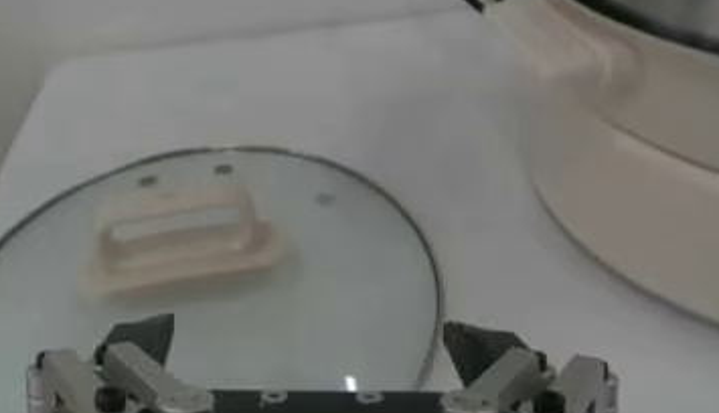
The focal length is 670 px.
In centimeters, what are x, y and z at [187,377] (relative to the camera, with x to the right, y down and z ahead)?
(-8.9, 8.8, 34.0)

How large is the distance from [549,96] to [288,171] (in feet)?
0.580

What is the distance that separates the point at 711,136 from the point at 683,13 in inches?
2.25

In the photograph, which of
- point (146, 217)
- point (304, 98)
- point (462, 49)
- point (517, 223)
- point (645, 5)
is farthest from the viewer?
point (462, 49)

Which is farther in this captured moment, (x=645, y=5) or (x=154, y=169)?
(x=154, y=169)

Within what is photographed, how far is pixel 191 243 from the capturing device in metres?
0.362

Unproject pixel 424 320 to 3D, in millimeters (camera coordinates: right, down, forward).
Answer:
(33, 61, 368)

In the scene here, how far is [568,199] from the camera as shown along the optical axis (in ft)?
1.333

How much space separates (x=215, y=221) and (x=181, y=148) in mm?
156

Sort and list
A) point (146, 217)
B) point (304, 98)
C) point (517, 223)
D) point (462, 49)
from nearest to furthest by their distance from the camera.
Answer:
point (146, 217)
point (517, 223)
point (304, 98)
point (462, 49)

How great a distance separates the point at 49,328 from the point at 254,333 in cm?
11.6

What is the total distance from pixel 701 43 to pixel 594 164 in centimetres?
9.3

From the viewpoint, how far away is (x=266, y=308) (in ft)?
1.223

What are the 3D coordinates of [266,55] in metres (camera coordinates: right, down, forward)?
(-0.088, -0.140, 0.608)

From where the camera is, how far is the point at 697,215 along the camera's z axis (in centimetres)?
33.8

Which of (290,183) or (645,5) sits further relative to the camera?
(290,183)

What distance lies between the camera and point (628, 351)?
1.178 feet

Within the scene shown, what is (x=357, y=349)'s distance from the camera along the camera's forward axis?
0.353 m

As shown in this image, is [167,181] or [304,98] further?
[304,98]

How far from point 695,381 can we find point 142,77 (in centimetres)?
47.3

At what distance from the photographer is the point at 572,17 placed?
13.31 inches

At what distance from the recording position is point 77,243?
0.411 metres

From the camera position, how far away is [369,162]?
0.481 metres
